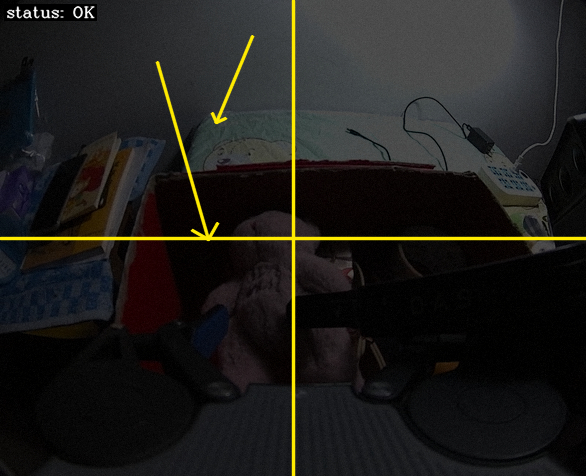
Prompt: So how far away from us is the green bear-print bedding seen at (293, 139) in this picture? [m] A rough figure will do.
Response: 0.47 metres

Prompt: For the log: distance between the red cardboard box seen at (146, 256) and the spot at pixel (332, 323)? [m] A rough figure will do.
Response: 0.12 metres

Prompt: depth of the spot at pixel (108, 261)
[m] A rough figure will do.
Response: 0.28 metres

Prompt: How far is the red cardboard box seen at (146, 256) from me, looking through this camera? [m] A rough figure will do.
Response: 0.15 metres

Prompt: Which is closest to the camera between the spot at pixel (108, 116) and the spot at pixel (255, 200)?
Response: the spot at pixel (255, 200)

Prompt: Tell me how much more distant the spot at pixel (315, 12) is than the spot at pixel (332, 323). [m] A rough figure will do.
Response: 0.27 metres

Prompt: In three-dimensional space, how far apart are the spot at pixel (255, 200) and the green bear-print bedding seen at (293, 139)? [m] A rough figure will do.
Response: 0.31 metres

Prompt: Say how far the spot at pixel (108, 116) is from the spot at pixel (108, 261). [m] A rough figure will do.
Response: 0.42 metres

